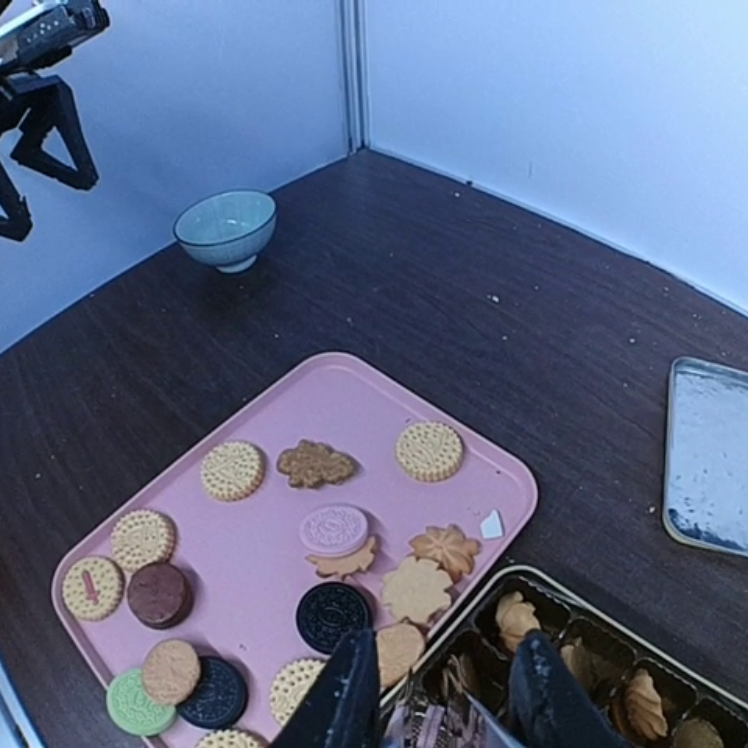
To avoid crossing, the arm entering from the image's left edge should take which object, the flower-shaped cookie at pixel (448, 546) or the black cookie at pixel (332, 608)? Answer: the black cookie
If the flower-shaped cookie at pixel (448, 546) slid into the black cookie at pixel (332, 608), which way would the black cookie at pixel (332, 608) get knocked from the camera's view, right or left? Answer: left
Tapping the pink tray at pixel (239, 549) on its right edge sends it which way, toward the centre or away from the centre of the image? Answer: away from the centre
